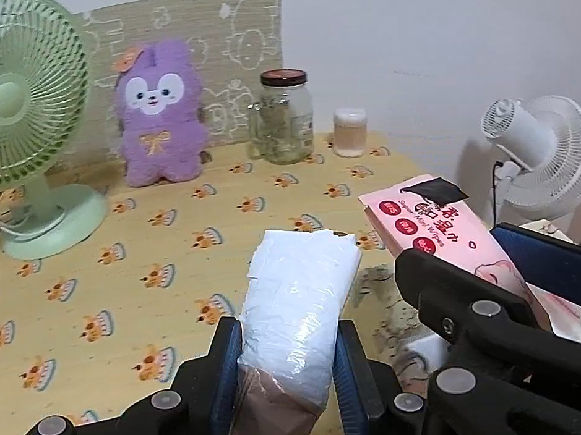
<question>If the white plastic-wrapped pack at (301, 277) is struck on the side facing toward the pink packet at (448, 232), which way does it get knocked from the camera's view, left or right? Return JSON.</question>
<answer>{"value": "left"}</answer>
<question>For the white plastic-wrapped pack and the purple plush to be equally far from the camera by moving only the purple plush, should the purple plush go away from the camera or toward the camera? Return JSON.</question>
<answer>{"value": "toward the camera"}</answer>
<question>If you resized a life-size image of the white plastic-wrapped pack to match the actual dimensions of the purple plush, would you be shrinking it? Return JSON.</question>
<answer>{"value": "no"}</answer>
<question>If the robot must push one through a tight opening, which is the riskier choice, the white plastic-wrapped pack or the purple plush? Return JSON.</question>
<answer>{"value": "the purple plush"}</answer>
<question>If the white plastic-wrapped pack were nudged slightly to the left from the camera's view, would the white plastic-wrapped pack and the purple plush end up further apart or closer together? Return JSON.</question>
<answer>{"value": "closer together"}</answer>
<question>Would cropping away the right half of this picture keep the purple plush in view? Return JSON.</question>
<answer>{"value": "yes"}</answer>
